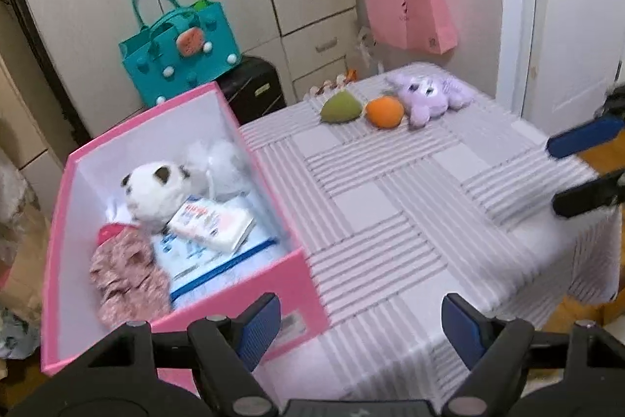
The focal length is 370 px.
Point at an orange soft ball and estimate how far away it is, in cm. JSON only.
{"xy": [384, 111], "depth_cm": 44.6}
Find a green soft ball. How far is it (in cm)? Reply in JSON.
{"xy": [341, 108], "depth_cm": 46.8}
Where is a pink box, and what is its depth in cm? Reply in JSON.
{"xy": [199, 115], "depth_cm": 39.8}
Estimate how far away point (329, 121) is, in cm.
47.9
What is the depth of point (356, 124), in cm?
47.8
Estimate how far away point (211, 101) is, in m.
0.394
